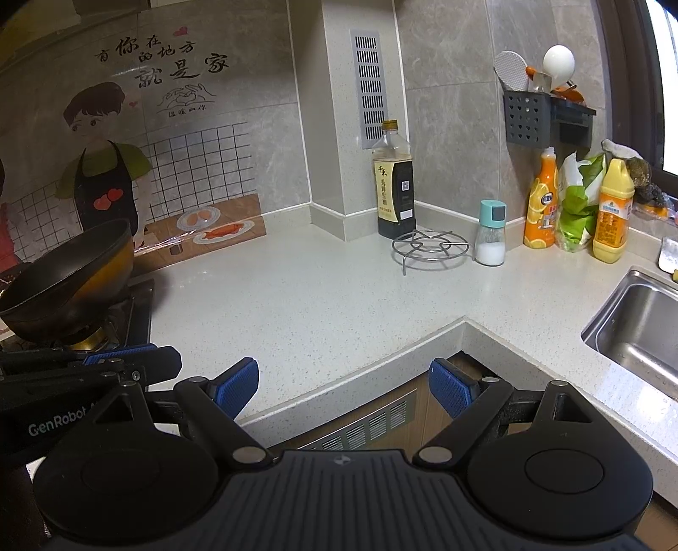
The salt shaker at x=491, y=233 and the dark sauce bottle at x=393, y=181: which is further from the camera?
The more distant is the dark sauce bottle.
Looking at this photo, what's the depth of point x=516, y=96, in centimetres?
Roughly 43.6 centimetres from the viewpoint.
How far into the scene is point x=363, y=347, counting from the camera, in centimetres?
The depth is 40.3 centimetres.
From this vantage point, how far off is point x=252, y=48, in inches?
About 24.5 inches.
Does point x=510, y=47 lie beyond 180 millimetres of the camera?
yes
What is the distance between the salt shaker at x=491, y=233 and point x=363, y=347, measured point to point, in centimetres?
33.0 centimetres or so.
